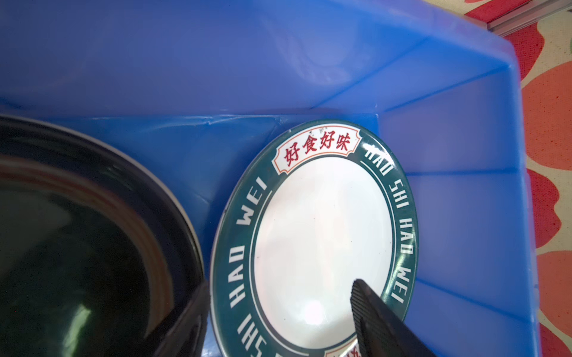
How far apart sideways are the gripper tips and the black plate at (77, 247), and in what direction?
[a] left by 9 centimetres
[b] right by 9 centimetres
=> a
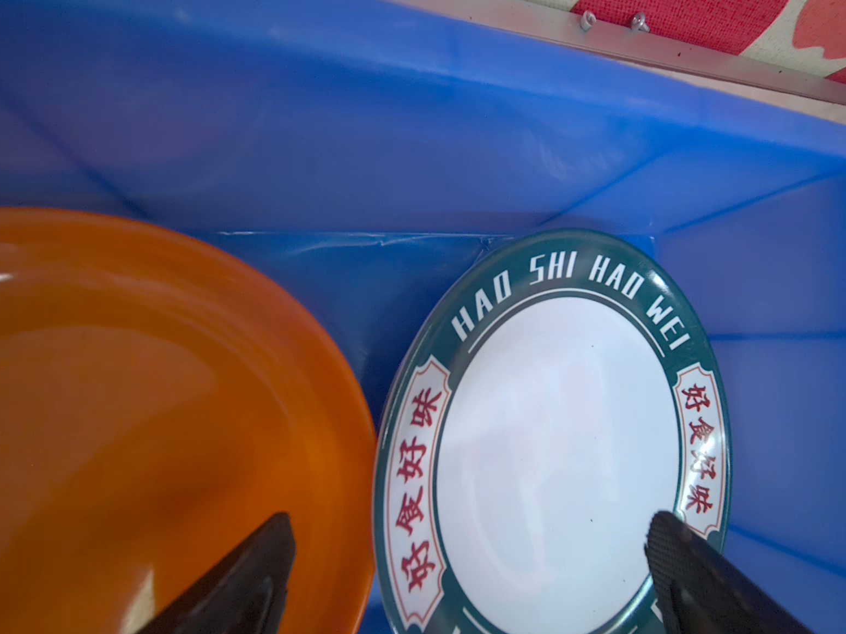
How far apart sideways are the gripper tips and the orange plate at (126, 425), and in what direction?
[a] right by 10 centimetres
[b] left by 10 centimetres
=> b
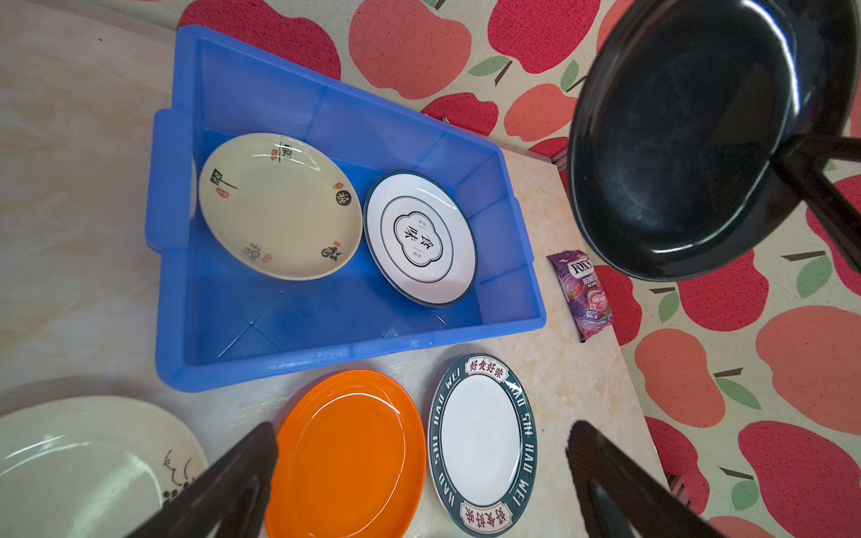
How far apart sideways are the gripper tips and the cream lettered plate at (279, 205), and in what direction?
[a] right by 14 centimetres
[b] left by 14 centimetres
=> b
